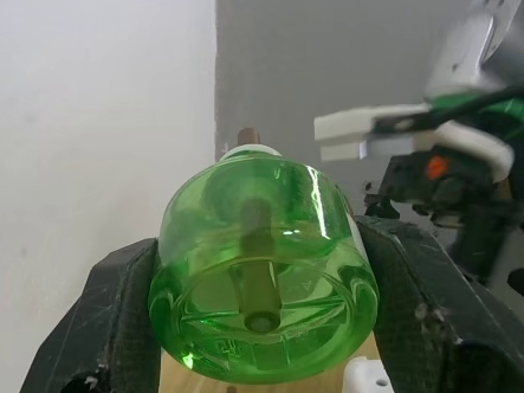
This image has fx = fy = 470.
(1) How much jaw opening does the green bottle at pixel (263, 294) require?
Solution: 4.1 centimetres
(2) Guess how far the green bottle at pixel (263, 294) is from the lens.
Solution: 8.2 centimetres
